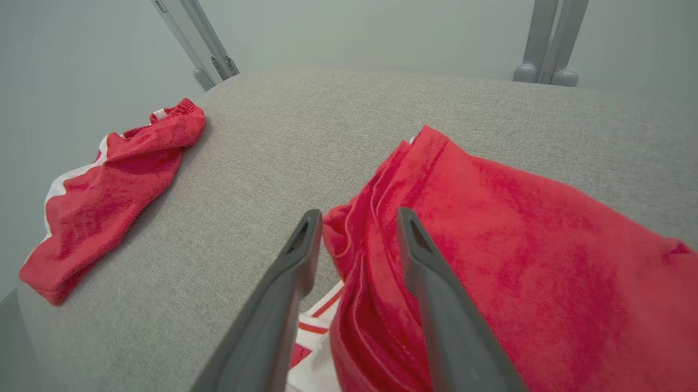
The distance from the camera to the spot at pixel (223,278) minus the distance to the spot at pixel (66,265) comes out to -4.5 cm.
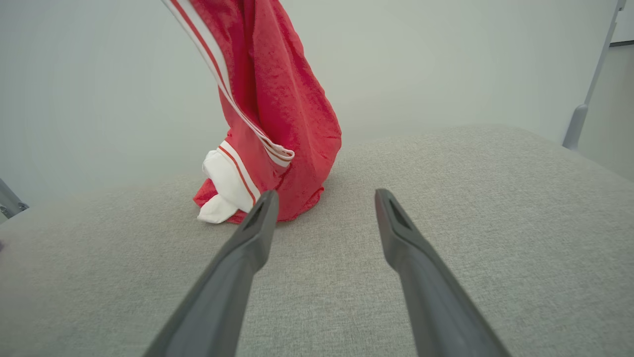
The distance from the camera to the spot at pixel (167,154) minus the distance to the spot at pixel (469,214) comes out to 54.2 cm.
